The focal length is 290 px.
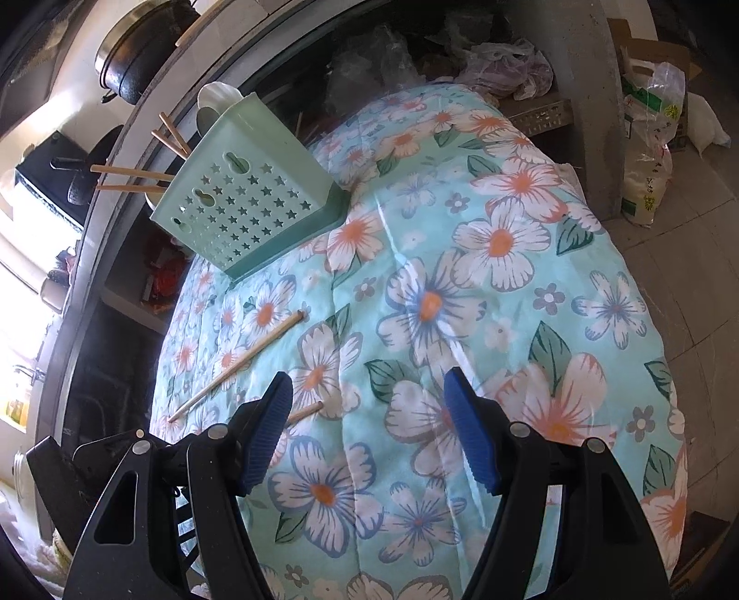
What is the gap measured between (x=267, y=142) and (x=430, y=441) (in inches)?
9.31

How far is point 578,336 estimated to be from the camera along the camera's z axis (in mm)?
114

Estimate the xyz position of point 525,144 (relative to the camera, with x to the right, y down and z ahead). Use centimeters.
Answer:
(13.9, -14.0, 19.0)

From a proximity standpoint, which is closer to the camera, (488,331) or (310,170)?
(488,331)

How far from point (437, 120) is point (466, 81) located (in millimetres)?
310

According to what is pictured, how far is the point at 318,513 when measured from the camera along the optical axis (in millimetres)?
133

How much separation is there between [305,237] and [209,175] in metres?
0.111

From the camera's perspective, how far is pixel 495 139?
0.206m

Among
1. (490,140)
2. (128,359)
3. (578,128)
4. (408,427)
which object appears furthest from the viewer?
(128,359)

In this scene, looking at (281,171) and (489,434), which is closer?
(489,434)

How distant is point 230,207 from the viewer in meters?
0.242

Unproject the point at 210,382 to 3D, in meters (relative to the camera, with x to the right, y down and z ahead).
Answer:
(-0.157, 0.078, 0.250)

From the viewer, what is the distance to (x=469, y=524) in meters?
0.098

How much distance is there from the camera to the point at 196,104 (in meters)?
0.297

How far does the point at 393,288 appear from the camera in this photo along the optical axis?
7.23 inches

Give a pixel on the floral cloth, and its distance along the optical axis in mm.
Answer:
[462, 286], 160 mm

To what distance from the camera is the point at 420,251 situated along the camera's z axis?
186 millimetres

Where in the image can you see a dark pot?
(134, 56)

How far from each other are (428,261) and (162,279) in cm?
102.1
